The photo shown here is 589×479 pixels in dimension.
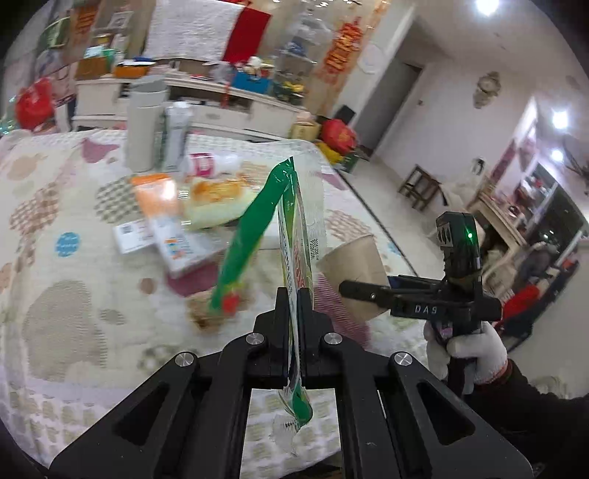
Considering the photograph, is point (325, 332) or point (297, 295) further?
point (297, 295)

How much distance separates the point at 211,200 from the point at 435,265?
2.02 metres

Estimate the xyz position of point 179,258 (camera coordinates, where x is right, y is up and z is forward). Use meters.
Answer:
(-0.118, -0.018, 0.218)

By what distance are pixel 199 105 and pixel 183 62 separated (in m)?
0.49

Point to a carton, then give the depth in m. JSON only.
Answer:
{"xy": [176, 136], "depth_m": 0.319}

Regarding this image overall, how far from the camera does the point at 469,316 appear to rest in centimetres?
14.5

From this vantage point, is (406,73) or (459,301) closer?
(459,301)

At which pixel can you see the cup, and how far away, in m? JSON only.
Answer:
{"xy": [353, 258], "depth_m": 0.235}

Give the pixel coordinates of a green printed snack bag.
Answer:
(257, 225)

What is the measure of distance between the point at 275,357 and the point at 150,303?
0.19 metres

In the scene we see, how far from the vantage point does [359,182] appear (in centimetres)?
226.6

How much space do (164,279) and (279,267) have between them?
150 mm

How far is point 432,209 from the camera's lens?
8.249 ft

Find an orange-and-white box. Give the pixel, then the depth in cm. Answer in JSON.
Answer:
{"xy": [165, 225], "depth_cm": 23.4}

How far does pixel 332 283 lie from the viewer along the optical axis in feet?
0.82

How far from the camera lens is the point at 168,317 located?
0.20m

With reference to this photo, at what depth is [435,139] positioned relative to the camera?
2398 millimetres

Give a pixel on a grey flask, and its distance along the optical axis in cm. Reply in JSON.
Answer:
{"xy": [143, 129], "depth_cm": 28.2}

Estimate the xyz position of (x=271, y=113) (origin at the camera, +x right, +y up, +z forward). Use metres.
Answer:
(-0.154, 1.025, 1.608)

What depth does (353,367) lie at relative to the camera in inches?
2.49

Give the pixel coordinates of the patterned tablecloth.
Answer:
[62, 295]

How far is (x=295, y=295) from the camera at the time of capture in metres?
0.11

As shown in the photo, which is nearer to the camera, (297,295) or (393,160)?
(297,295)
